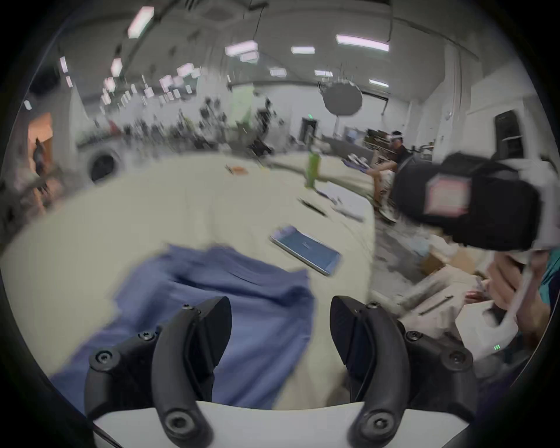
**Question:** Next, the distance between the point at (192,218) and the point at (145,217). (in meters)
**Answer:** That's roughly 0.146 meters.

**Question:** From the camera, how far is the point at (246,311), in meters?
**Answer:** Around 0.216 meters.

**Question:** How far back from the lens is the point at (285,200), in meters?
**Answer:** It's roughly 0.558 meters from the lens.

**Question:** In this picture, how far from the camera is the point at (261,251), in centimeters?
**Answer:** Roughly 33.6 centimeters from the viewpoint.

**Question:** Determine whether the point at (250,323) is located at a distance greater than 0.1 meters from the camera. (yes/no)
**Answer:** yes

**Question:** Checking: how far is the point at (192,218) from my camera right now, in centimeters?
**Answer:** Its depth is about 39.2 centimeters.

